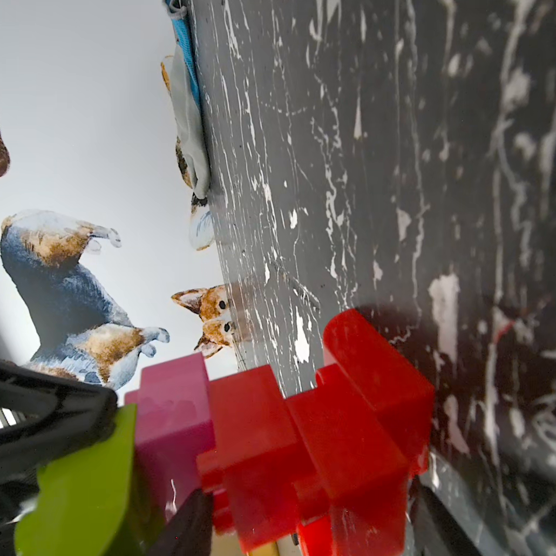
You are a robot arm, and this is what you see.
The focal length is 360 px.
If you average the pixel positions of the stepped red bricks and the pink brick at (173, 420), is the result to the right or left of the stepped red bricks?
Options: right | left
left
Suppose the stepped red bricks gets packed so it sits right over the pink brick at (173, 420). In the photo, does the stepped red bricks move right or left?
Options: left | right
left
